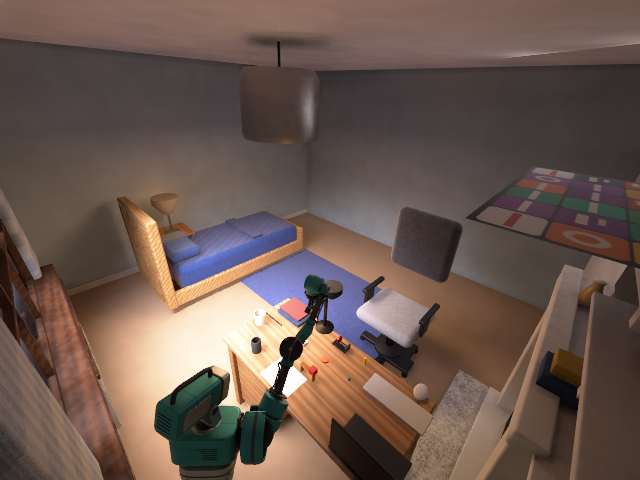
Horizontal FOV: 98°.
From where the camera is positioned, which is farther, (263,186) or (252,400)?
(263,186)

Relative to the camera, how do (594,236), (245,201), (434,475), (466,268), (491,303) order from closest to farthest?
1. (594,236)
2. (434,475)
3. (491,303)
4. (466,268)
5. (245,201)

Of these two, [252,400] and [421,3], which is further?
[252,400]

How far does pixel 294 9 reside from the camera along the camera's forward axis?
119.0cm

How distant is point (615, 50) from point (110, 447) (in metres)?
3.565

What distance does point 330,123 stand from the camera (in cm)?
480.0

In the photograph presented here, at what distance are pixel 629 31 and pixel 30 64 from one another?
14.254 feet

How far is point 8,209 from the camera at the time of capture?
1.968 metres

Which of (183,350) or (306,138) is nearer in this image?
(306,138)

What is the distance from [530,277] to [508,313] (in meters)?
0.538

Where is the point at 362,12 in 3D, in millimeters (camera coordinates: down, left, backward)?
(-977, -183, -1194)

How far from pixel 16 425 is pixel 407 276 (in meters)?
3.915

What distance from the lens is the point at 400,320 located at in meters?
2.423

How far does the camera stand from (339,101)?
4534mm

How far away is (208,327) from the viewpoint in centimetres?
301.0

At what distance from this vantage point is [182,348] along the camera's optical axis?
9.044 feet

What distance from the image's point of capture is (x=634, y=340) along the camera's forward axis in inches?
34.67

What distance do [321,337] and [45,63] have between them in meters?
3.547

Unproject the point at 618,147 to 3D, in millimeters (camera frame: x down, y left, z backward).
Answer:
(-865, -2790, -2599)

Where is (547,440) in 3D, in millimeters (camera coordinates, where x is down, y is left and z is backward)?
(632, -717, -876)

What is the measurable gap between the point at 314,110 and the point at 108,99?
2510mm

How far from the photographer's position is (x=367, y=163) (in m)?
4.543

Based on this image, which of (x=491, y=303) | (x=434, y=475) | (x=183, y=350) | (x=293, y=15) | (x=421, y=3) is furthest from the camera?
(x=491, y=303)
